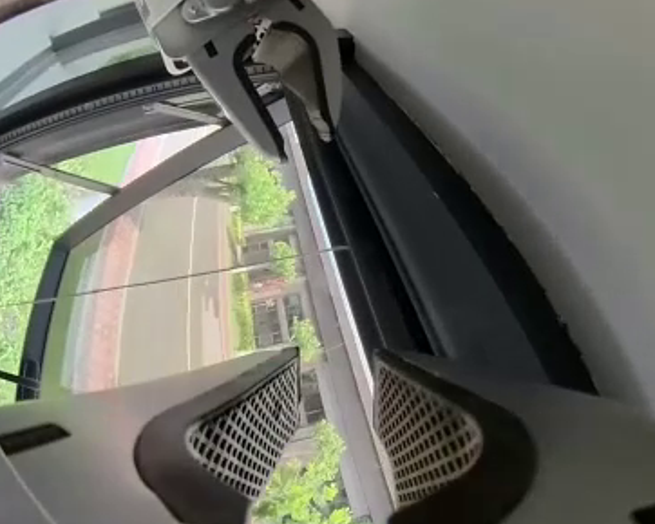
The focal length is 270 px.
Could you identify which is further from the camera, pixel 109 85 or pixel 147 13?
pixel 109 85

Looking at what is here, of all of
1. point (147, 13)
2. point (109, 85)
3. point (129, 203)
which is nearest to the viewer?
point (147, 13)

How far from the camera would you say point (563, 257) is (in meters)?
0.13

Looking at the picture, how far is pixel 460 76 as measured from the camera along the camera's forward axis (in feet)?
0.55

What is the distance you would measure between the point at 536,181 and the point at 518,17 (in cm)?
9.9

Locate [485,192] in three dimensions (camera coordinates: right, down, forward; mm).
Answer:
(122, -50, 188)

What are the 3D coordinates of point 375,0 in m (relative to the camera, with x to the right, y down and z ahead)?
(0.060, -0.311, 0.236)

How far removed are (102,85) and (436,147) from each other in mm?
580

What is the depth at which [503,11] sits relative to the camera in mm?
104

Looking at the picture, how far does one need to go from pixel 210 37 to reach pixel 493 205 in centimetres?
22.6

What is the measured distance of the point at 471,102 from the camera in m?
0.17

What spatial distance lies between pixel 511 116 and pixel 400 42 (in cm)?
16.9

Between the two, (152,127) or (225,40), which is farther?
(152,127)

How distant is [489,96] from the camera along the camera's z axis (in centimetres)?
14.8

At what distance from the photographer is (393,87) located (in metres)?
0.28

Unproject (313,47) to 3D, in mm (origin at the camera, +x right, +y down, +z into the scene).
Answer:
(-9, -143, 148)

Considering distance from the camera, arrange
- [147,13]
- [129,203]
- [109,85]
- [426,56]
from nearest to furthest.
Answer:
[147,13] → [426,56] → [109,85] → [129,203]

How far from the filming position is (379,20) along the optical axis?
0.25 meters

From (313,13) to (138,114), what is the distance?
1.451 ft

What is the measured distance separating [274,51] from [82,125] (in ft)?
1.59

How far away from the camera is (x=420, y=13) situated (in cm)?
17.6

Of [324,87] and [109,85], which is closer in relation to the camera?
[324,87]

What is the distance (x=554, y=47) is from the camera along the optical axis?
8.9 cm
